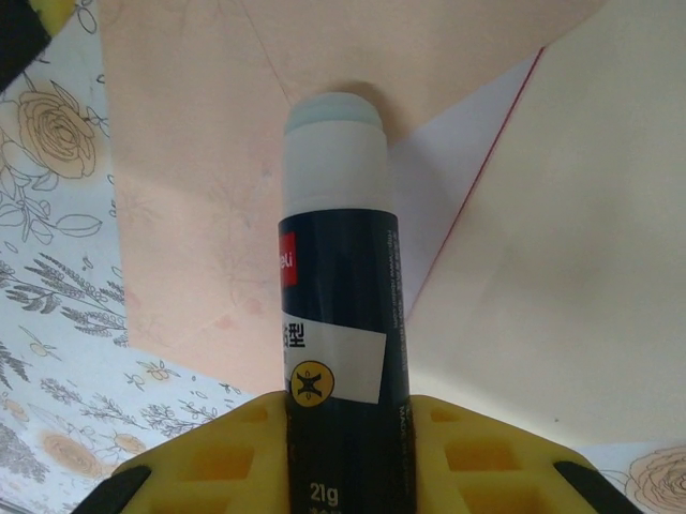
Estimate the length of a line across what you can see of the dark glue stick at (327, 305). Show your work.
Physical size ≈ 2.3 cm
Edges: (283, 307), (401, 302)
Size in the image = sqrt((401 - 283)^2 + (307 - 302)^2) = 118 px
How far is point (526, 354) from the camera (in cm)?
11.8
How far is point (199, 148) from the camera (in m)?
0.110
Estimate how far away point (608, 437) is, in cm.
12.7
